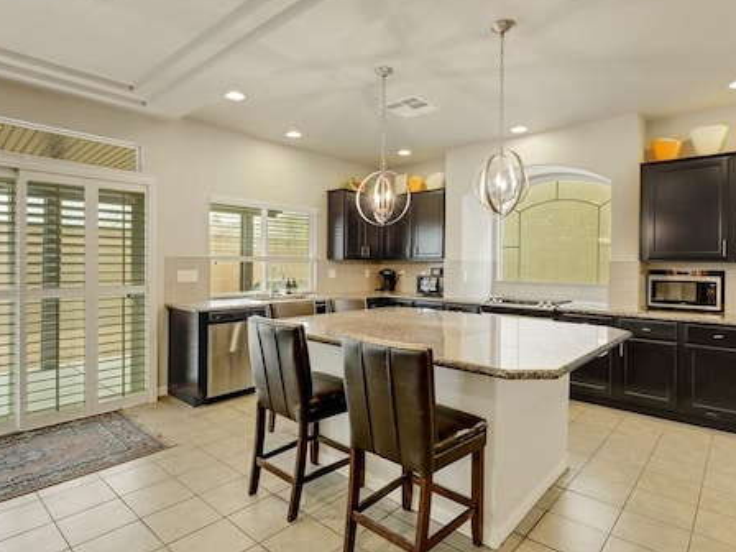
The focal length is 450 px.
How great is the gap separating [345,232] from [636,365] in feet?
11.5

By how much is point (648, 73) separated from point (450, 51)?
5.06 feet

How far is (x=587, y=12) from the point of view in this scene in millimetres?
2443

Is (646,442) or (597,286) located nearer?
(646,442)

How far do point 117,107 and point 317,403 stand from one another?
3302mm

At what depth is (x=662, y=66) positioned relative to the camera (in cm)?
311

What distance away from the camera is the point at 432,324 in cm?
296

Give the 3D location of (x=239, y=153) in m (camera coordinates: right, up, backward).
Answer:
(-1.43, 1.37, -4.96)

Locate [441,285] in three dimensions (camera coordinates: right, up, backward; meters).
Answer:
(0.98, -0.11, -5.94)

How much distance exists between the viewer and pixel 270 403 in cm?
249

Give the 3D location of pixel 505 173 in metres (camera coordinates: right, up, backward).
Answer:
(0.88, 0.66, -2.84)

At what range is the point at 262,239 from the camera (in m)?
5.32

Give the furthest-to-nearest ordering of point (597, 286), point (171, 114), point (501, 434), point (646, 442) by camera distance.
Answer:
point (597, 286) → point (171, 114) → point (646, 442) → point (501, 434)

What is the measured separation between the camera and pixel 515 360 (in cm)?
191

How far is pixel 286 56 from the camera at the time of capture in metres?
3.03

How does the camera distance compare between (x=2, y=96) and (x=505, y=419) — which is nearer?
(x=505, y=419)

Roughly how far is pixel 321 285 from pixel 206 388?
2193mm

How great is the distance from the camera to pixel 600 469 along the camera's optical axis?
2.93m

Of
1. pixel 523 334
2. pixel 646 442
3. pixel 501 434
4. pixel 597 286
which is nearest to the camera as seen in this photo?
pixel 501 434

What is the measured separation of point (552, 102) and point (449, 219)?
2002 millimetres

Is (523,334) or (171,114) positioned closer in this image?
(523,334)

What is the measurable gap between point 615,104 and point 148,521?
4602 mm

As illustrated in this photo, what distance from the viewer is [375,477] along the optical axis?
2725 millimetres
